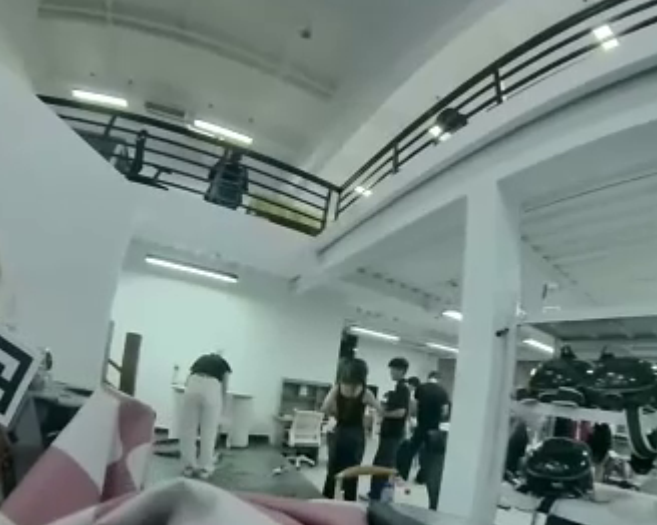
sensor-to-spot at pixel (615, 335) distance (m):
1.18
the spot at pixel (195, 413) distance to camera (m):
2.65
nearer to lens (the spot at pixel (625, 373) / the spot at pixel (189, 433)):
spot at pixel (625, 373)
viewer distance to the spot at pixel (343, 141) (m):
5.12
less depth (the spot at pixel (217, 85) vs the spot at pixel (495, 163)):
spot at pixel (495, 163)
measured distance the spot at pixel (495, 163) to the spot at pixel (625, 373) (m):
1.30
